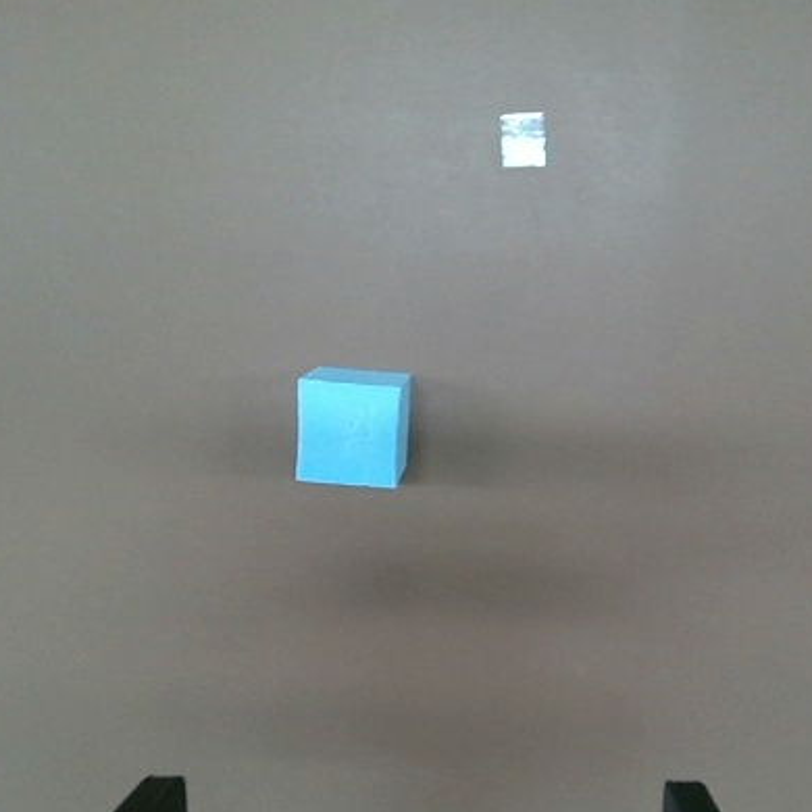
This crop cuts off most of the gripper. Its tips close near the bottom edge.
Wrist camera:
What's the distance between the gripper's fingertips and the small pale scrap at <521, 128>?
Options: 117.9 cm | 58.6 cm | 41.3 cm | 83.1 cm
41.3 cm
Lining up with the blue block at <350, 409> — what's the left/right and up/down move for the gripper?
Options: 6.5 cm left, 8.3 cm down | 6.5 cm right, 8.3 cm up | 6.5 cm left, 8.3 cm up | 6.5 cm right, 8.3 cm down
6.5 cm left, 8.3 cm up
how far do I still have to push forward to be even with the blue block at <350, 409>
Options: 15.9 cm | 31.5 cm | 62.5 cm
31.5 cm
